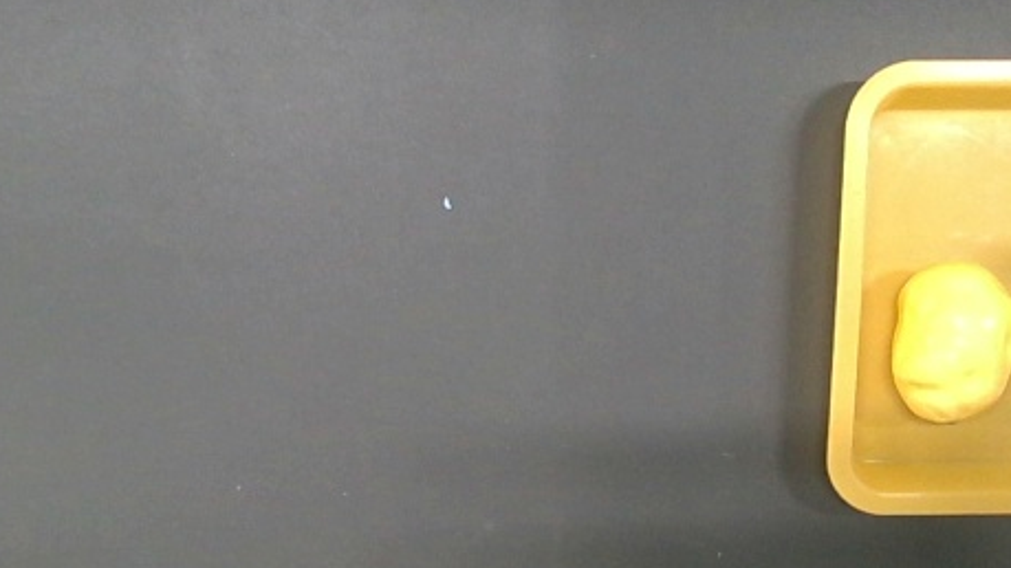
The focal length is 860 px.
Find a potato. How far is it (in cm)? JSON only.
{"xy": [954, 344], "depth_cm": 46.5}
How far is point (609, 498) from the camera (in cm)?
53.4
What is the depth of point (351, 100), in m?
0.498
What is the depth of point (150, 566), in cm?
54.2
